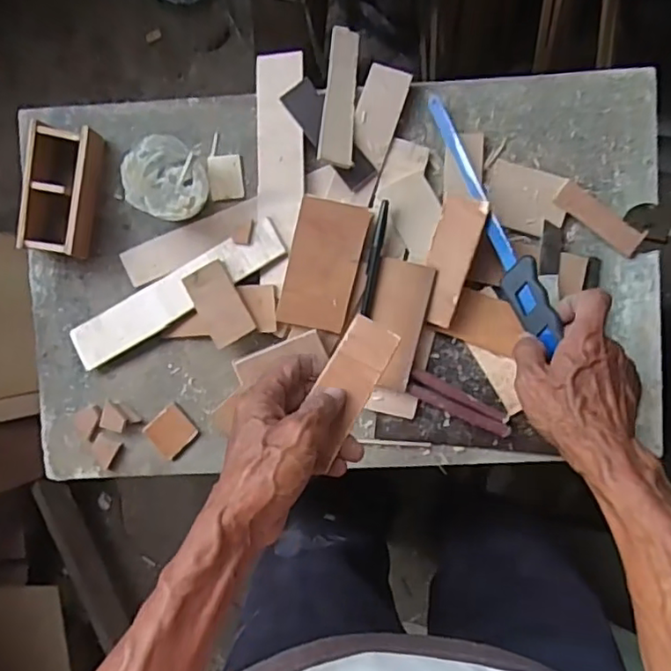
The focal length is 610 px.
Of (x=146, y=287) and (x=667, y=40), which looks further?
(x=667, y=40)

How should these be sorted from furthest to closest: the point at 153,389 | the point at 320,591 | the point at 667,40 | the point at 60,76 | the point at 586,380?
the point at 60,76 > the point at 667,40 > the point at 153,389 > the point at 320,591 > the point at 586,380

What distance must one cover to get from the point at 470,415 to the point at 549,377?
4.83 inches

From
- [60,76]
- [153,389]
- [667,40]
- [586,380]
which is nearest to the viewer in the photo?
[586,380]

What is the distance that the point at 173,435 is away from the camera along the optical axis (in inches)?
22.67

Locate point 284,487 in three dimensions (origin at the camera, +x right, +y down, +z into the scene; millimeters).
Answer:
(-30, 91, 366)

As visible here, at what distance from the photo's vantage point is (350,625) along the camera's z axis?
0.476m

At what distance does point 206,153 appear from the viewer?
55.7 cm

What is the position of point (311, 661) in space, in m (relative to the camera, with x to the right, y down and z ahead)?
(-0.017, 0.233, 0.435)

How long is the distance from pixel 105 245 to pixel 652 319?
0.503 metres

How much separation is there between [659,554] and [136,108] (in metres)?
0.541

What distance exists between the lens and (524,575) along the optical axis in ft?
1.935

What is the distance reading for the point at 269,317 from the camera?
0.544 meters

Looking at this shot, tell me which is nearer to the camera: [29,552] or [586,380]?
[586,380]

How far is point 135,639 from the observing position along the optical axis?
0.321 meters

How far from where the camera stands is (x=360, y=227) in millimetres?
539

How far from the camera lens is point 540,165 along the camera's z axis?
0.542 metres

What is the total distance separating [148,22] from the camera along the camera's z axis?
110.0 centimetres

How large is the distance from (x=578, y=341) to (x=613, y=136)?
0.220m

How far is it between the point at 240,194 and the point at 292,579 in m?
0.356

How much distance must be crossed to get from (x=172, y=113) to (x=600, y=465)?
0.463m

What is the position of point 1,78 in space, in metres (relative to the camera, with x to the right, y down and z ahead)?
(-0.613, -0.471, 1.120)
